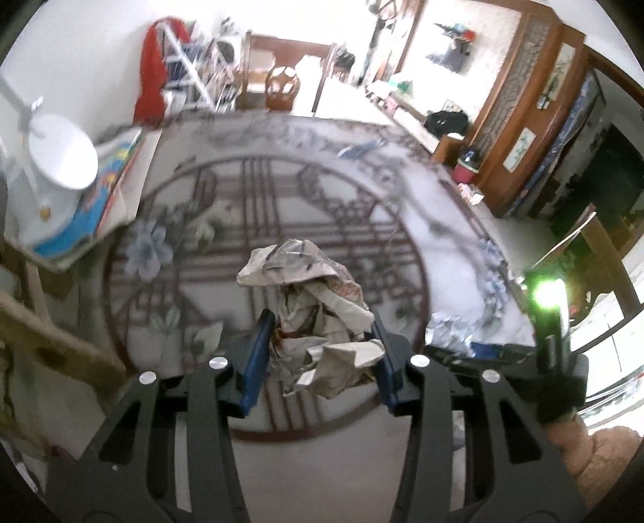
> What depth does the camera see the point at (183, 211) at? Reply in plain English.
The depth is 11.6 inches.
> how far away is the point at (509, 198) from the camera in this shot
Reply in plain English.
69.1 inches from the camera.
> hey which is further back, the point at (226, 372) or the point at (455, 232)
Reply in plain English.
Farther: the point at (455, 232)
> If I drew a straight line from the point at (147, 150) to the point at (183, 211), how long would it be? Reply in plain English.
About 8.0 inches.
> Depth estimate for the point at (325, 77), please. Reply in plain English.
Approximately 34.6 inches.
> I need to know which of the point at (147, 150) and the point at (461, 184) is farther from the camera. Reply in plain English.
The point at (461, 184), it's more distant.
> Please give distance of the point at (455, 232) from the point at (325, 77). Reply in plain English.
Roughly 35.3 inches.
